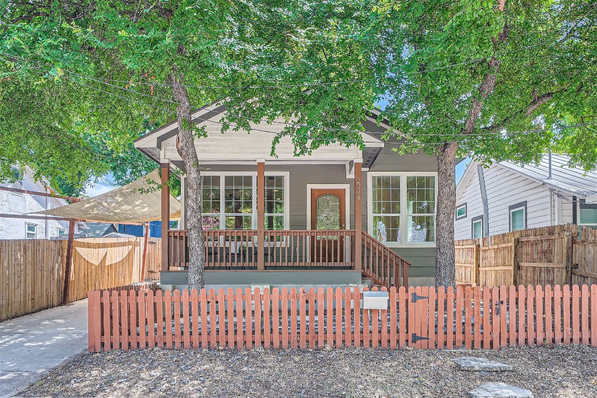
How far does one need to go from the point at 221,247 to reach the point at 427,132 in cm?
629

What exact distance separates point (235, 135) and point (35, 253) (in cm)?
541

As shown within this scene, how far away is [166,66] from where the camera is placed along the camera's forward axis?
8180mm

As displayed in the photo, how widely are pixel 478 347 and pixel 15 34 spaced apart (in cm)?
872

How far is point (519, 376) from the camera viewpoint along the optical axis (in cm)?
567

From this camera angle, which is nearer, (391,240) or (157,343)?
(157,343)

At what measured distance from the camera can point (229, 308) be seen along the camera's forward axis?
6.82 meters

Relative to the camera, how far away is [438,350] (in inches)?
267

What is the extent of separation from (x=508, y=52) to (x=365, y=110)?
9.77ft

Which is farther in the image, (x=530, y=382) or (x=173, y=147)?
(x=173, y=147)

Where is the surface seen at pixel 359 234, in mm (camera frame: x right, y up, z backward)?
(1405, -819, -10539)

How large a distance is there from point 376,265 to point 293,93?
457 cm

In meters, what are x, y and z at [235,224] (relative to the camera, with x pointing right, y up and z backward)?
(-1.83, -0.74, -13.16)

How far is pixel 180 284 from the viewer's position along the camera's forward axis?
1105 centimetres

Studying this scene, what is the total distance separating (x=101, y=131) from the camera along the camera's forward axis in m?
15.0

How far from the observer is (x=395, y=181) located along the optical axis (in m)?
13.2

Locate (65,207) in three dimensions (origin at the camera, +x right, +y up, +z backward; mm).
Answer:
(-5969, -219, -11680)

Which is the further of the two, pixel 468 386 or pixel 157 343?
pixel 157 343

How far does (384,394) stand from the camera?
201 inches

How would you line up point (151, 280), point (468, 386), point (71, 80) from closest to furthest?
point (468, 386), point (71, 80), point (151, 280)

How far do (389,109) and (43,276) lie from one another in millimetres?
9027

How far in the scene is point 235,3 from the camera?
30.2 feet

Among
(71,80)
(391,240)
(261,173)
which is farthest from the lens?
(391,240)
